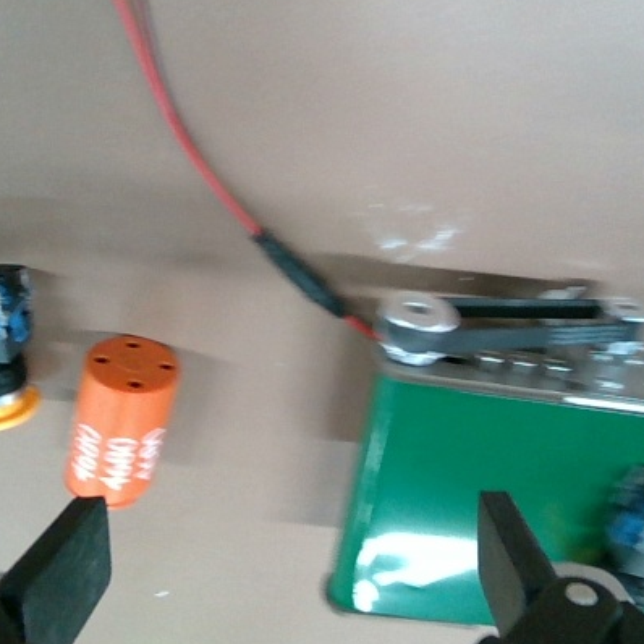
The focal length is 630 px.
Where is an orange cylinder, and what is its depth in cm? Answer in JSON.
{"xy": [122, 418], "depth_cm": 29.6}
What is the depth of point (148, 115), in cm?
27.1
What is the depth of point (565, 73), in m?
0.263
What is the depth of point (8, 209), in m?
0.291
